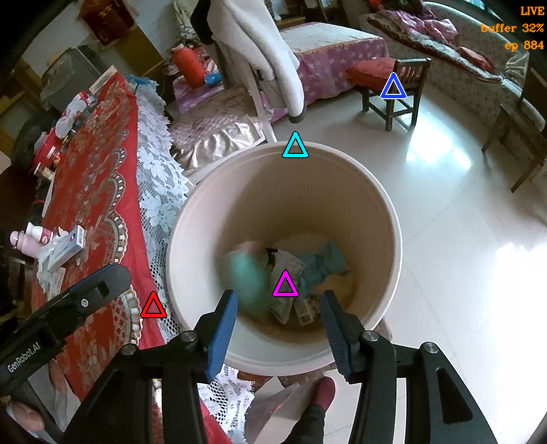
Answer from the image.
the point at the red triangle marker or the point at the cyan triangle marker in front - the point at the red triangle marker
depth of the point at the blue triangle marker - 69.7 cm
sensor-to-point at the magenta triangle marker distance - 37.5 cm
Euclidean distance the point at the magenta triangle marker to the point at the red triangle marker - 23.3 cm
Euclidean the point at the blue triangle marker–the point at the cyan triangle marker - 97.5 cm
